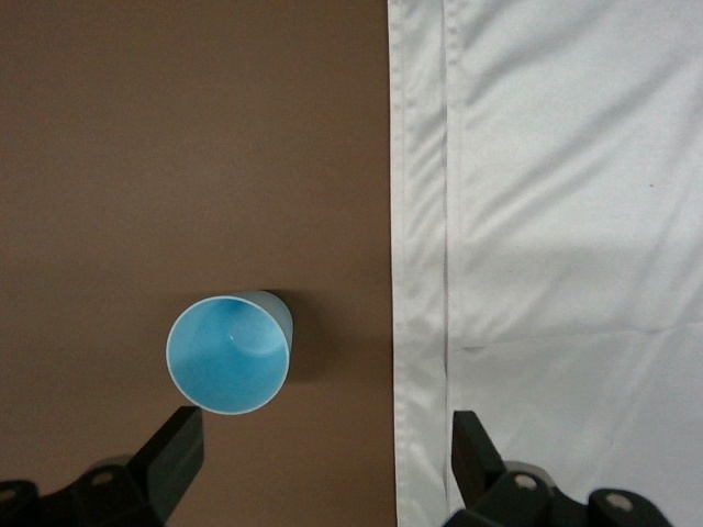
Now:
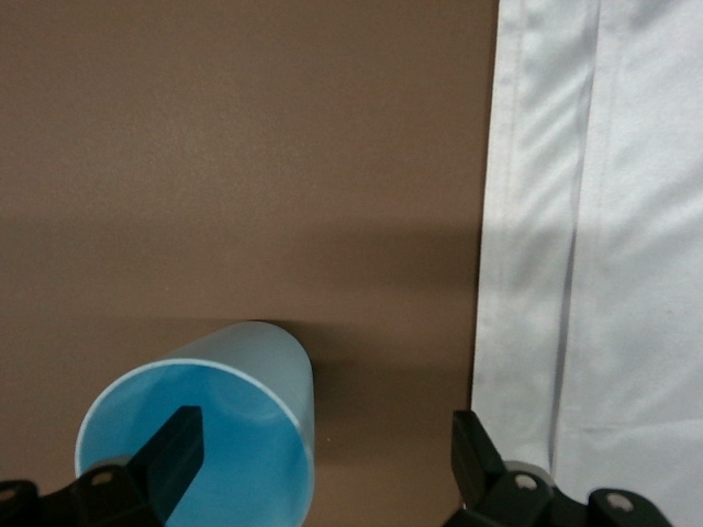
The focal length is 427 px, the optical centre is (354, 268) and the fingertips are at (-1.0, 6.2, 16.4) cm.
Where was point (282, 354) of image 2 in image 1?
[272, 304]
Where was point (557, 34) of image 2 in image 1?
[425, 110]
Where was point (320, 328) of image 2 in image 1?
[296, 294]
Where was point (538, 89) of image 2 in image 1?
[416, 142]
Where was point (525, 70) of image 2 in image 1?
[408, 131]
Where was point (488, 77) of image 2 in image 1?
[387, 135]
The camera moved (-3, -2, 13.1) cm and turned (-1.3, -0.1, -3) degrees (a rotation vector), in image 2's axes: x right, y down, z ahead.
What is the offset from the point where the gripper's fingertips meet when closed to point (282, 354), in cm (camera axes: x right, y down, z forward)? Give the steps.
In image 1: (272, 304)
Lens distortion: small
With the camera's turn undone = (272, 304) rotated by (1.3, 0.1, 3) degrees = (271, 290)
Disparity in y = 290 − 354 = -64 px
Pixels from centre = 290 − 268 = 22 px
Depth = (focal length × move down − pixels from centre × move ahead) / disparity = (427 × (-2) − 22 × 13.1) / (-64) = (-854 − 288.2) / (-64) = -1142.2 / (-64) = 17.8 cm
Right of the camera = (x − centre x) × depth / focal length = (282 − 354) × 17.8 / 427 = -3.0 cm
Down from the camera = (y − centre y) × depth / focal length = (354 − 268) × 17.8 / 427 = 3.6 cm
Offset = (right, down, depth) − fingertips = (-3.0, 3.6, 17.8) − (-1.0, 6.2, 16.4) = (-2.0, -2.6, 1.4) cm
Between the fingers? no
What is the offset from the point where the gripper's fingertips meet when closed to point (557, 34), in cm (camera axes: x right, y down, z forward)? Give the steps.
In image 1: (425, 110)
Lens distortion: small
With the camera's turn undone = (425, 110) rotated by (1.3, 0.1, 3) degrees = (435, 103)
Disparity in x = 435 − 557 = -122 px
Pixels from centre = 435 − 354 = 81 px
Depth = (focal length × move right − pixels from centre × move ahead) / disparity = (427 × (-3) − 81 × 13.1) / (-122) = (-1281 − 1061.1) / (-122) = -2342.1 / (-122) = 19.2 cm
Right of the camera = (x − centre x) × depth / focal length = (557 − 354) × 19.2 / 427 = 9.1 cm
Down from the camera = (y − centre y) × depth / focal length = (34 − 268) × 19.2 / 427 = -10.5 cm
Offset = (right, down, depth) − fingertips = (9.1, -10.5, 19.2) − (-1.0, 6.2, 16.4) = (10.1, -16.7, 2.8) cm
Between the fingers? no
